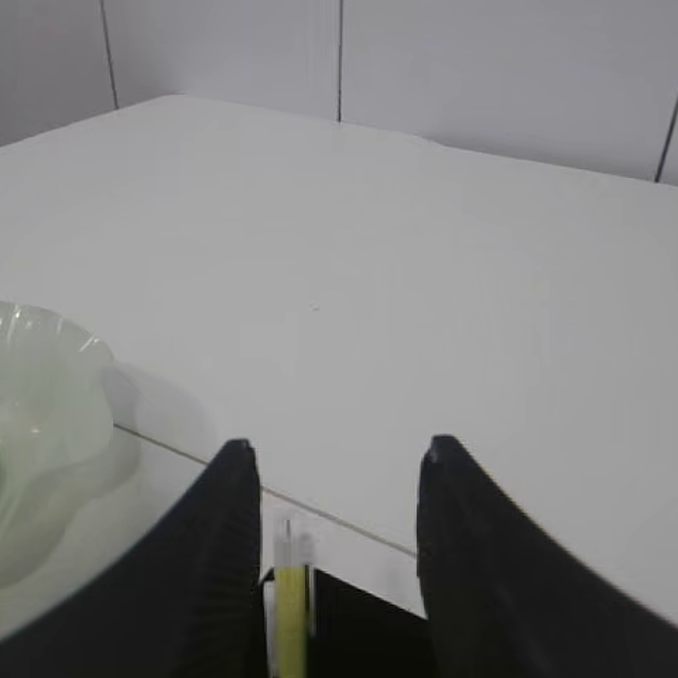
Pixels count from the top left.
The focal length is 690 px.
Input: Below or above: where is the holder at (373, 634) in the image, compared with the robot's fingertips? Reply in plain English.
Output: The holder at (373, 634) appears below the robot's fingertips in the image.
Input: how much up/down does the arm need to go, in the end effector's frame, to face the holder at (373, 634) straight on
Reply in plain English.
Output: The up/down move of the end effector in its own frame that lines it up with the holder at (373, 634) is 3.4 inches down.
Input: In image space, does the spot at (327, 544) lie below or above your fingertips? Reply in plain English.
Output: The spot at (327, 544) appears below the fingertips in the shot.
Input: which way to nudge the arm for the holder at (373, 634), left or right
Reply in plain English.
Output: For alignment with the holder at (373, 634), the direction of travel is right.
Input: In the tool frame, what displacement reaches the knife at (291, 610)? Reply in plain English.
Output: Using the gripper's own axes, the move from the fingertips to the knife at (291, 610) is 0.5 inches to the left, 3.1 inches down and 1.6 inches forward.
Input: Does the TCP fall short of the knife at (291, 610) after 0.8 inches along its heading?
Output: yes
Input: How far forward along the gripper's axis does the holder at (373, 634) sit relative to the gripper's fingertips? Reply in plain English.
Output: The forward distance from the fingertips along the approach axis to the holder at (373, 634) is 1.5 inches.
